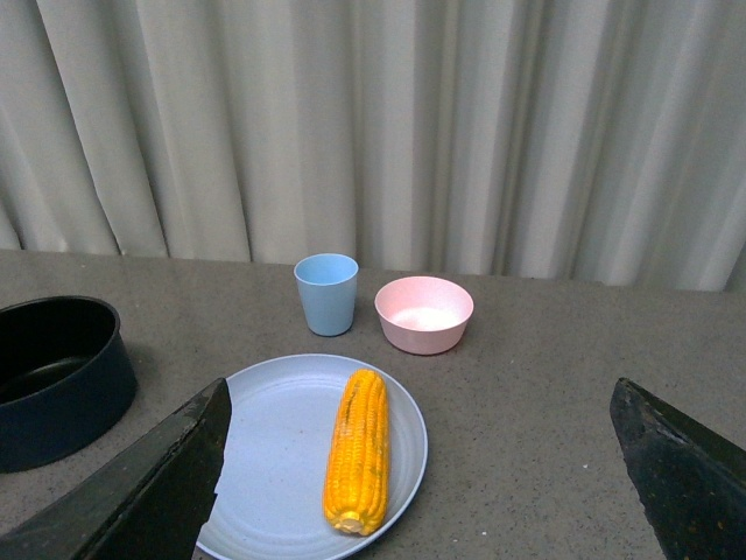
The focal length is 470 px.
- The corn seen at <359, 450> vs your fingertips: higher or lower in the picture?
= Lower.
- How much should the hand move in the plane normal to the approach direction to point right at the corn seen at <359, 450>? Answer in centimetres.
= 2.0 left; 22.8 down
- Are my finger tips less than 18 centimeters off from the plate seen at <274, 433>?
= No.
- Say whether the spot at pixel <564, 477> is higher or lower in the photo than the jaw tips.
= Lower.
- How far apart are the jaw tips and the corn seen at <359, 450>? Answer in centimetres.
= 28.9
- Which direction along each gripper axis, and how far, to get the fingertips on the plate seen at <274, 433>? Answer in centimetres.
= 10.2 left; 26.9 down; 23.2 forward
